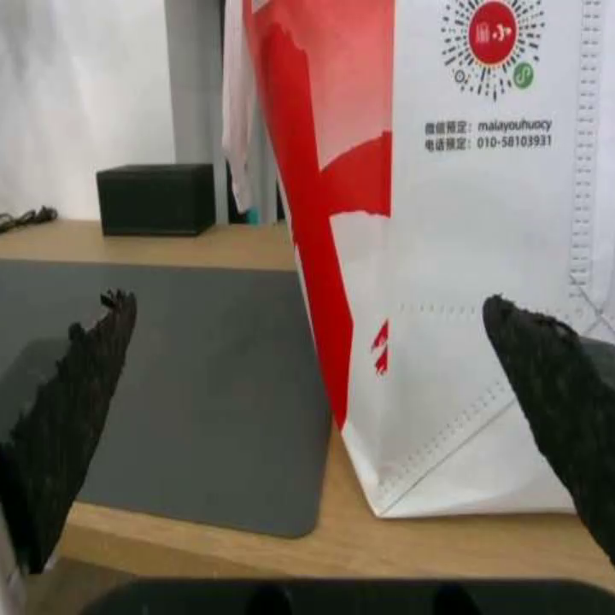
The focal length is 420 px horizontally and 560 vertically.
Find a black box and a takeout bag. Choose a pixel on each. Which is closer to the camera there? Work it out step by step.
Black box: pixel (146, 199), depth ≈ 79.5 cm
Takeout bag: pixel (474, 150), depth ≈ 21.3 cm
Depths: 21.3 < 79.5
Answer: takeout bag
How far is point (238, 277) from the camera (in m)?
0.628
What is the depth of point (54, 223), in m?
0.943
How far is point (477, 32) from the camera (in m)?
0.204
